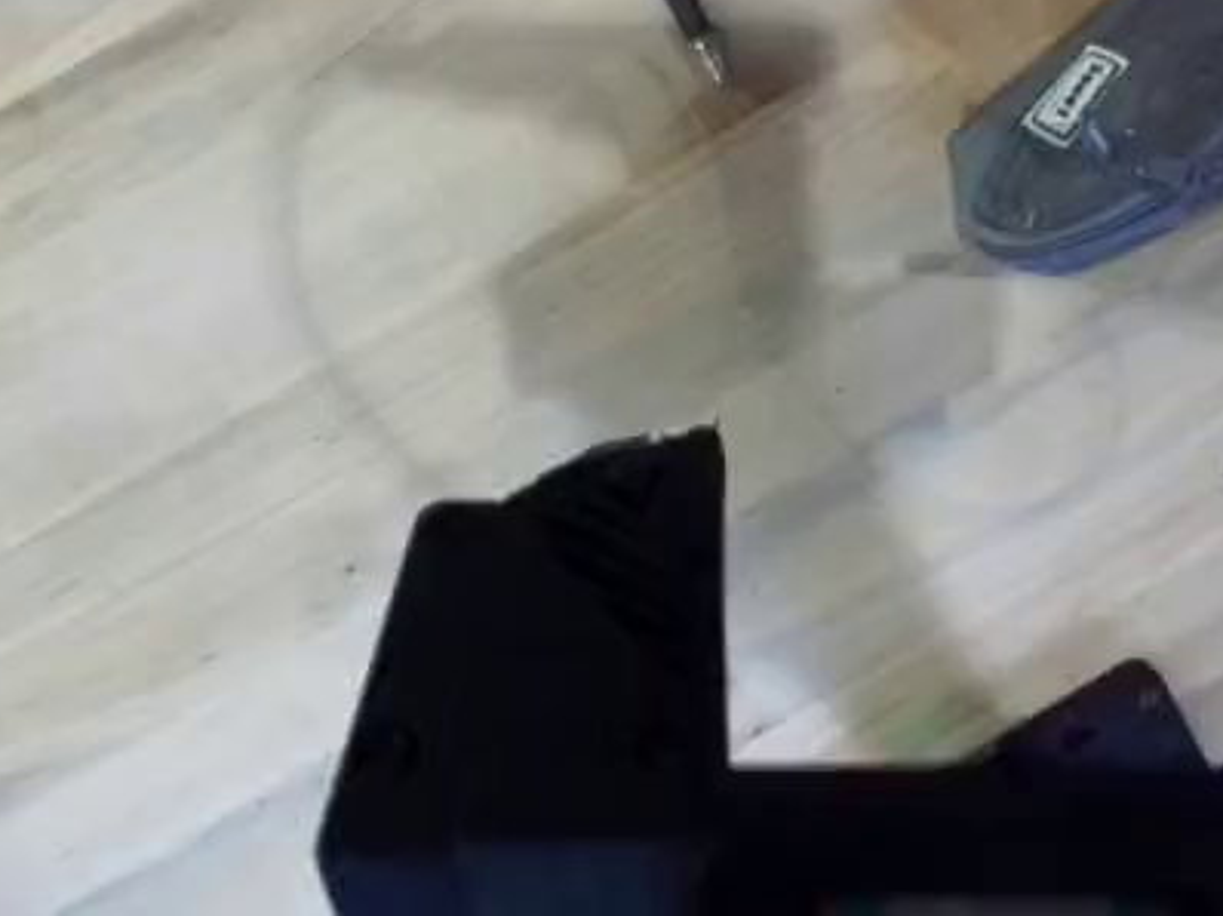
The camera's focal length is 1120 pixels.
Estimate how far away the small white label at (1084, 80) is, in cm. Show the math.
Actual size ≈ 3.9 cm
Edge pixels: (1044, 137), (1107, 50)
Size in the image = √((1107 − 1044)² + (137 − 50)²) = 107 px
Depth = focal length × actual size / size in the image = 1120 × 3.9 / 107 = 40.8 cm
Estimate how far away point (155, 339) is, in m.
0.425
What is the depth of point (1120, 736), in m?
0.488
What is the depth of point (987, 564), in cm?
48.0
